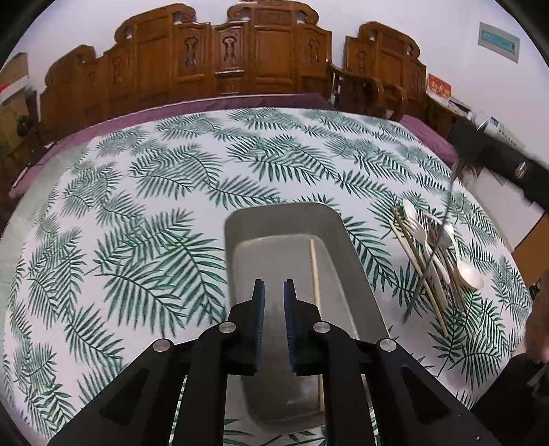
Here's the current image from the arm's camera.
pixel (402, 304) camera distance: 21cm
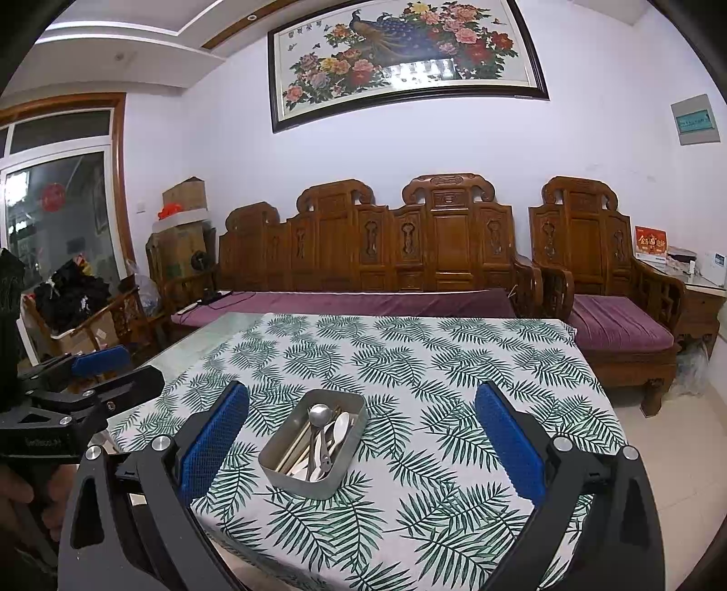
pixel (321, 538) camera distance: 28cm
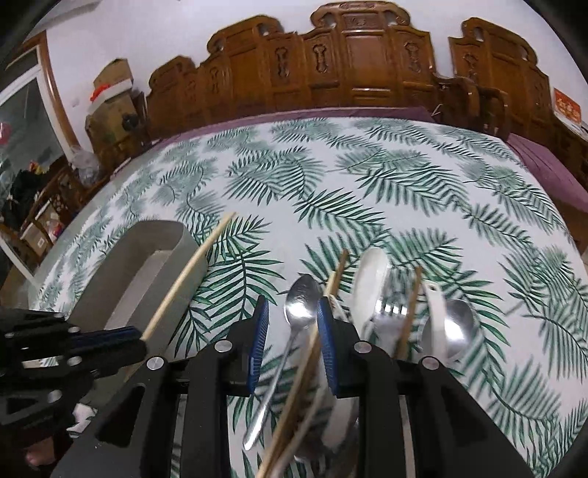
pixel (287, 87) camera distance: 103cm
